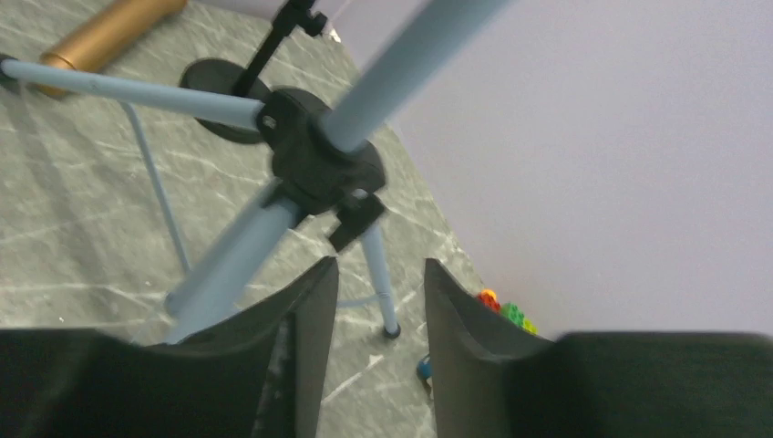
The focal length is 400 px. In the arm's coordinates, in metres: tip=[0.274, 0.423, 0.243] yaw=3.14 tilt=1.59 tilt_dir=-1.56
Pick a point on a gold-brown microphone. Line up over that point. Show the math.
Gold-brown microphone: pixel (95, 43)
Going straight down, the gripper lands at: (182, 407)
Gap right in the image: about -0.181 m
Gap up in the image: about 0.265 m
Image right, in the arm's axes = (cos(yaw), sin(yaw)) = (cos(3.14), sin(3.14)) = (-1.000, 0.002)
Image up, in the arm's axes = (-sin(yaw), cos(yaw)) = (-0.002, -1.000)
Move = gap right * image right + gap up * image up = -0.181 * (-1.000, 0.002) + 0.265 * (-0.002, -1.000) = (0.180, -0.265) m
Goal = tip + move = (0.274, 0.423) + (0.180, -0.265) = (0.454, 0.158) m
Length of the move = sqrt(0.180^2 + (-0.265)^2) = 0.320 m
Lined up already (within 0.02 m)? 0.320 >= 0.02, so no
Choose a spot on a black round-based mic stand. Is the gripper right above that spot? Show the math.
Black round-based mic stand: pixel (213, 75)
Going straight down, the gripper lands at: (182, 407)
Gap right in the image: about -0.089 m (measured parallel to the ground, though from here the point appears right of the landing spot)
Gap up in the image: about 0.327 m
Image right, in the arm's axes = (cos(yaw), sin(yaw)) = (cos(3.14), sin(3.14)) = (-1.000, 0.002)
Image up, in the arm's axes = (-sin(yaw), cos(yaw)) = (-0.002, -1.000)
Move = gap right * image right + gap up * image up = -0.089 * (-1.000, 0.002) + 0.327 * (-0.002, -1.000) = (0.088, -0.327) m
Goal = tip + move = (0.274, 0.423) + (0.088, -0.327) = (0.362, 0.096) m
Length of the move = sqrt(0.088^2 + (-0.327)^2) = 0.339 m
Lined up (within 0.02 m)? 0.339 >= 0.02, so no
